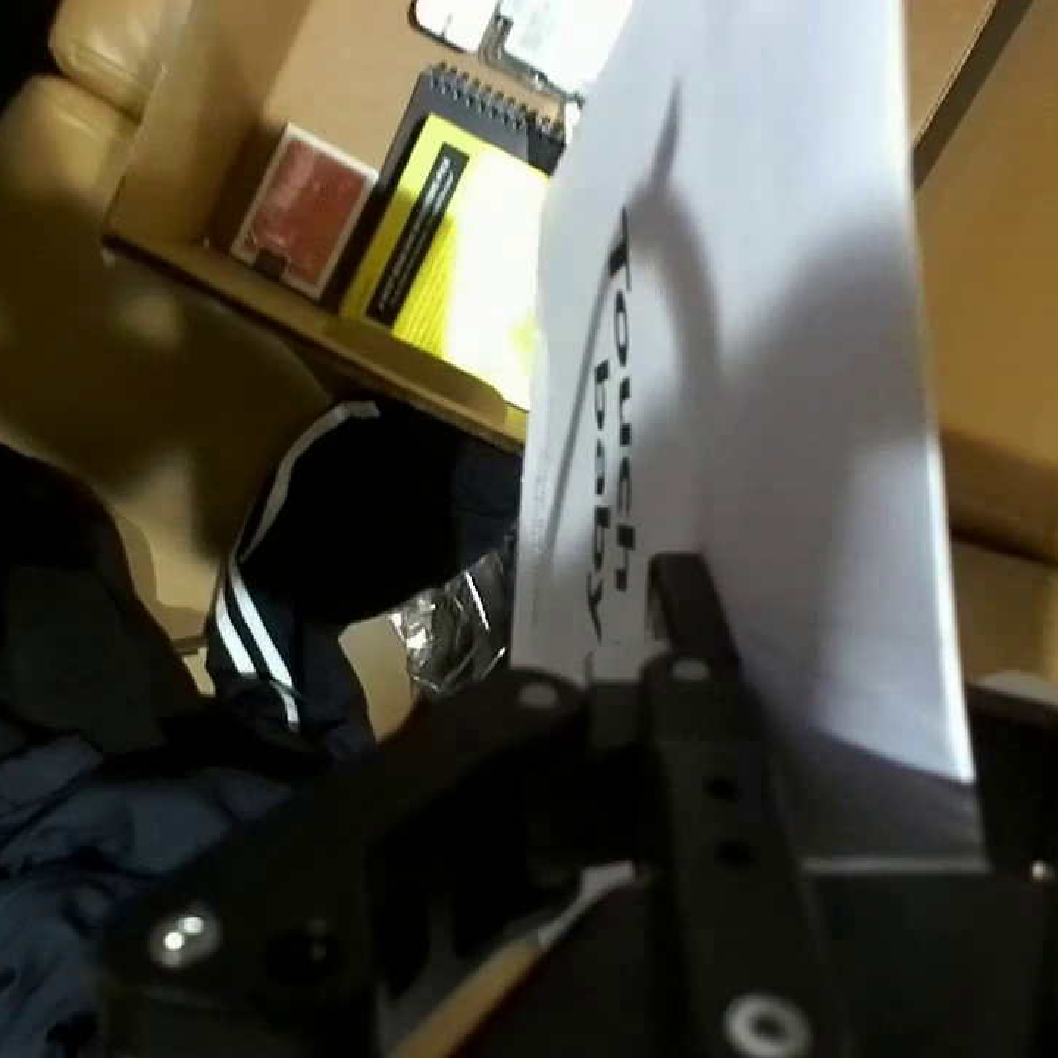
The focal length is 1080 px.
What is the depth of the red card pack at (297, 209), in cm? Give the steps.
Physical size ~ 6.7 cm
Edges: (257, 190), (350, 235)
Size in pixels = sqrt((350 - 257)**2 + (235 - 190)**2) = 103 px
Distance = focal length * physical size / size in pixels = 1080 * 6.7 / 103 = 70.3 cm
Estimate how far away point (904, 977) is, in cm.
8.5
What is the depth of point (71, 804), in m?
0.54
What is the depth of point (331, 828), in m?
0.10
